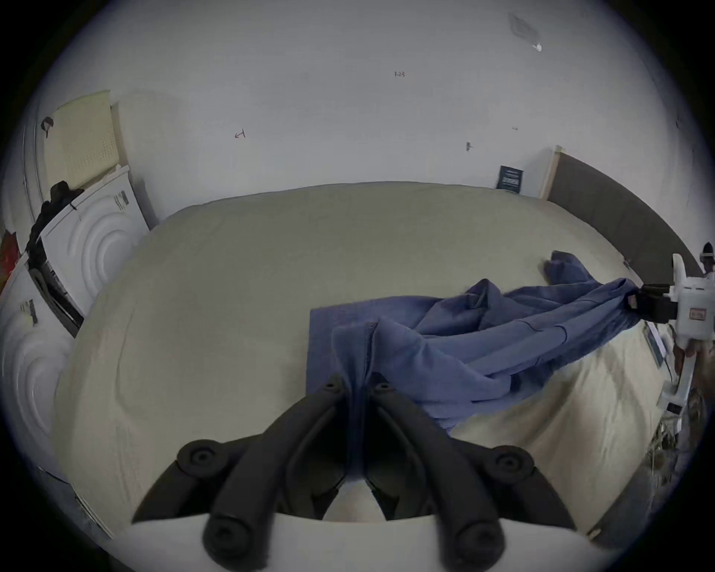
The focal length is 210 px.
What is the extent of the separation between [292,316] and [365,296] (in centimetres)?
11.1

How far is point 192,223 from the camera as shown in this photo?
0.60 metres

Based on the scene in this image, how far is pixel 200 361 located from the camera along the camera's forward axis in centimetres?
23.0

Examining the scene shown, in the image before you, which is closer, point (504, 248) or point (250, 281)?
point (250, 281)

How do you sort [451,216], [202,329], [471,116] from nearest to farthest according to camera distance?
1. [202,329]
2. [451,216]
3. [471,116]

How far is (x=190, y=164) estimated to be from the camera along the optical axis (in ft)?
2.12

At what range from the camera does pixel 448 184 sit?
87.2 centimetres

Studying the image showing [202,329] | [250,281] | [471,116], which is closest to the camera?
[202,329]

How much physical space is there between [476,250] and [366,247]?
24.3 cm

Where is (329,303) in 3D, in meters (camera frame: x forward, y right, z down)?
(0.309, -0.042, 0.025)

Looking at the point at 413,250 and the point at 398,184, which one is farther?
the point at 398,184

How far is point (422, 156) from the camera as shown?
779 millimetres

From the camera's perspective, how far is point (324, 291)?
32.9 centimetres

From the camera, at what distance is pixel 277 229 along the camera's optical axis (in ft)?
1.63

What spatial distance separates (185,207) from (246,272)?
0.86m

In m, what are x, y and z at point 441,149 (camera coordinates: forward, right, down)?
(0.755, 0.364, -0.605)

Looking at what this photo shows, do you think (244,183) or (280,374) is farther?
(244,183)

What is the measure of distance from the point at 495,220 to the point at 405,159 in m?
0.47

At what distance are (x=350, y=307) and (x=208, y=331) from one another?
22.4cm

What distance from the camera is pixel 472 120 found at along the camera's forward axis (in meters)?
0.65

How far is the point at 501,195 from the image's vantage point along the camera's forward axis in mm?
759

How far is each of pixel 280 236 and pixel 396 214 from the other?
0.30 meters

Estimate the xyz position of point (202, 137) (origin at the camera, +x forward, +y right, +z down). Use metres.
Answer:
(0.584, -0.664, -0.636)
